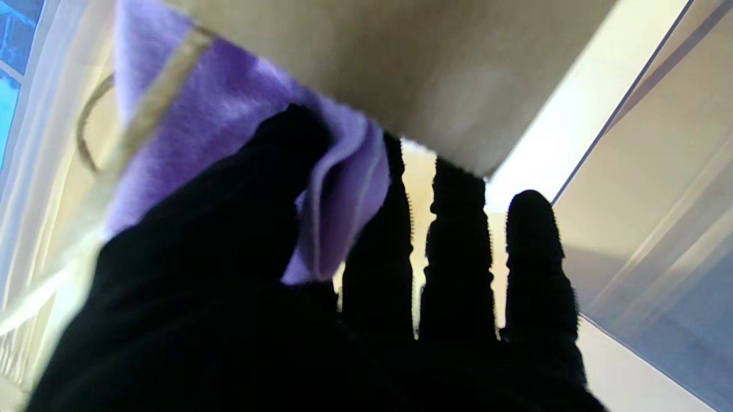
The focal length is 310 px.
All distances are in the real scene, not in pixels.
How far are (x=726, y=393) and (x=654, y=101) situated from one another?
1.252 feet

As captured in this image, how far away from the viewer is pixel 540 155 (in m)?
0.43

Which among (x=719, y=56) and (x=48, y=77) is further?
(x=48, y=77)

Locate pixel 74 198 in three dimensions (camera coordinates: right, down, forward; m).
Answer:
(-0.467, -0.004, 0.489)

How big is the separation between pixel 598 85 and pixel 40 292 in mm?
868

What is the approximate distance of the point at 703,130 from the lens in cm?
36.7

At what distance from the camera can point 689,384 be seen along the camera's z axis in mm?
399

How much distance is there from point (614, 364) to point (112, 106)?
31.89 inches

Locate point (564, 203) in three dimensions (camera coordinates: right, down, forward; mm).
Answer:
(274, 3, 436)

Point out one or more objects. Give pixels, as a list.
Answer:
- paper cord handle [155,103]
- sock [241,132]

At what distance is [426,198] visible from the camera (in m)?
0.45

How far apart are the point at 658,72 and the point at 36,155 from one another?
0.89 meters

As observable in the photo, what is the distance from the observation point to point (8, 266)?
48.3cm

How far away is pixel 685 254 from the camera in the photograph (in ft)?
1.27

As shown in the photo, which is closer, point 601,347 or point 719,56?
point 719,56

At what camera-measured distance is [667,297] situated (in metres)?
0.40

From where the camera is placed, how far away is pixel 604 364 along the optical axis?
435 mm
